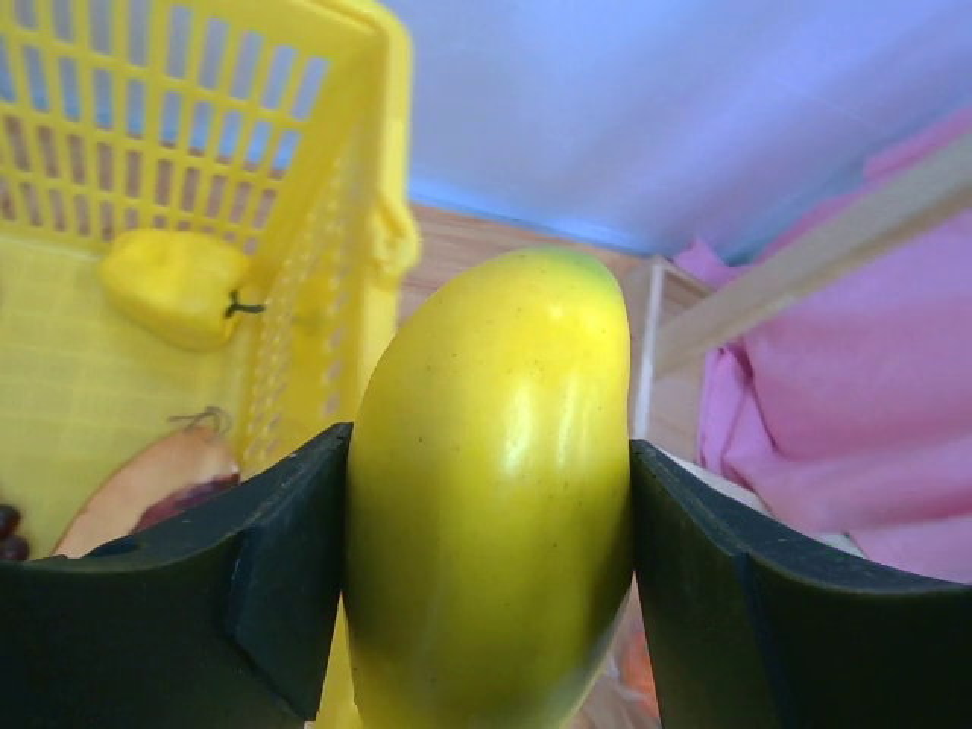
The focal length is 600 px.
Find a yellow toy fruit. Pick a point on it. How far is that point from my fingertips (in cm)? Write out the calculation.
Where the fingertips would meet: pixel (492, 444), depth ≈ 14.9 cm
Yellow toy fruit: pixel (491, 500), depth ≈ 10.1 cm
Ahead = object depth - fingertip depth = 10.1 - 14.9 = -4.8 cm
Right of the fingertips ≈ 0.0 cm
Down from the fingertips ≈ 0.4 cm
Straight-line distance = √(ahead² + right² + down²) = √((-4.8)² + 0.0² + 0.4²) = 4.8 cm
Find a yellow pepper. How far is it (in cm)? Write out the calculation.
Position in the image: (173, 280)
Opposite edges: (115, 240), (238, 317)
Size in pixels = √((238 - 115)² + (317 - 240)²) = 145 px
Real size ≈ 8.8 cm
Depth = focal length · real size / size in pixels = 600 · 8.8 / 145 = 36.4 cm
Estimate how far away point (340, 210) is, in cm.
29.1
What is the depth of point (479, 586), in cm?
10.1
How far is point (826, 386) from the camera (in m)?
0.563
